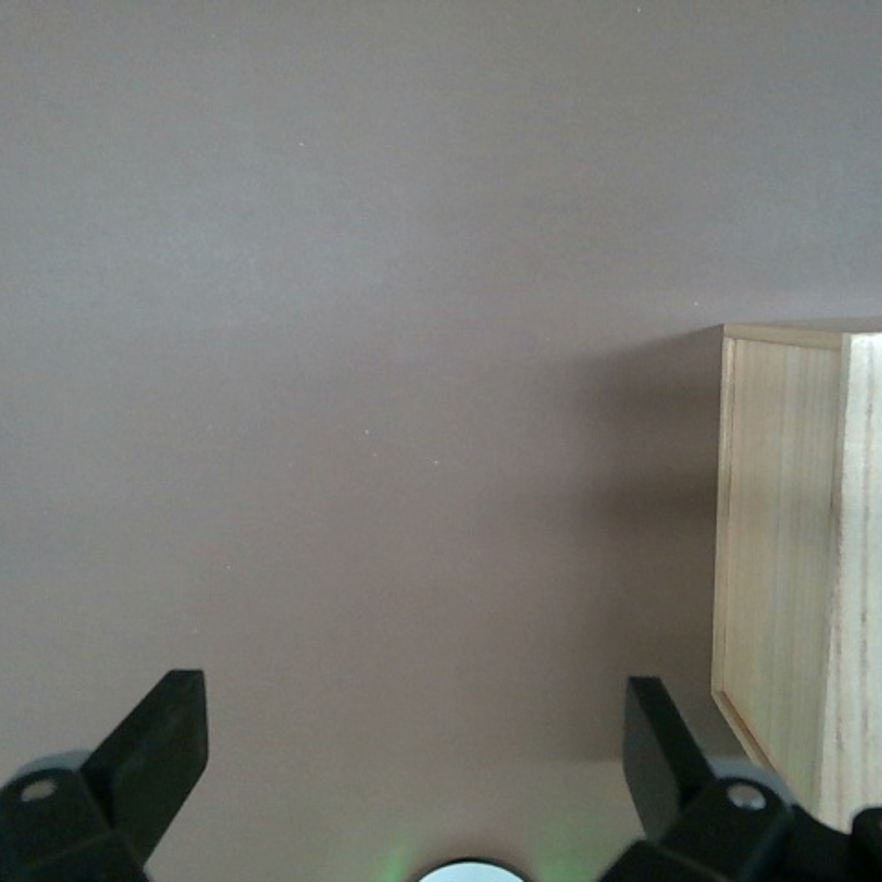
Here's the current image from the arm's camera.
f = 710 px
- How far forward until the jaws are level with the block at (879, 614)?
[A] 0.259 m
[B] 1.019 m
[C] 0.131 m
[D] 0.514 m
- A
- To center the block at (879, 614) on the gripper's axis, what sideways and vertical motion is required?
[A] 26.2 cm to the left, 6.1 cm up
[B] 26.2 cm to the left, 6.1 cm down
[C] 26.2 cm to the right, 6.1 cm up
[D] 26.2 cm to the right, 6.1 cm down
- D
